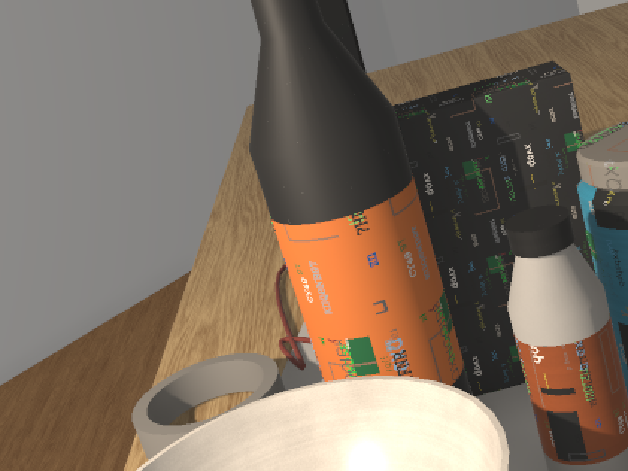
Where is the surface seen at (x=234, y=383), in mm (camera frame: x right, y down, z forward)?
(-52, 99, 715)

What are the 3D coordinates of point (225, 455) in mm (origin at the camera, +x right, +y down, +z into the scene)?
(-44, 110, 540)

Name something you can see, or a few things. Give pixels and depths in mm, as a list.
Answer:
- bottle (569, 353): 478 mm

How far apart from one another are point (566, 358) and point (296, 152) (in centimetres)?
15.8

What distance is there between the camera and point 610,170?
492 millimetres

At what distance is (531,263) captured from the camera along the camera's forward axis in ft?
1.563

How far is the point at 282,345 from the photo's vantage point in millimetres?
756

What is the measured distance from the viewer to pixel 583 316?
474 millimetres

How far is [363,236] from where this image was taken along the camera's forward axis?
1.692ft

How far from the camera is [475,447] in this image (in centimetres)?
48.1

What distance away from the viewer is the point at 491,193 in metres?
0.576

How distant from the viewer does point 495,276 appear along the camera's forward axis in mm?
592
